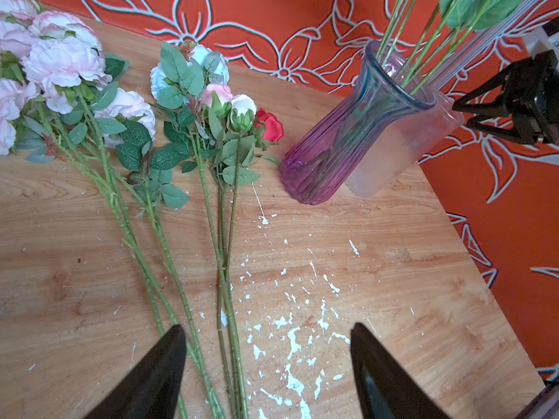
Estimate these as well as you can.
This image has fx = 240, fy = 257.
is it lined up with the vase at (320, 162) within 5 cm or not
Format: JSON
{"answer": false}
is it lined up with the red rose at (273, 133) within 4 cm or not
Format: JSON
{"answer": true}
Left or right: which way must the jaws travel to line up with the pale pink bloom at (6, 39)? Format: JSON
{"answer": "left"}
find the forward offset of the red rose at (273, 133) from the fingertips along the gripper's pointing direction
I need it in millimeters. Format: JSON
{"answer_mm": 360}
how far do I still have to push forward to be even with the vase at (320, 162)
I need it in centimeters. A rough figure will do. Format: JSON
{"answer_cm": 27}
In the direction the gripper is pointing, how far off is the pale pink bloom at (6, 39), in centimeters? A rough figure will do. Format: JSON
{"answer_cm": 22}
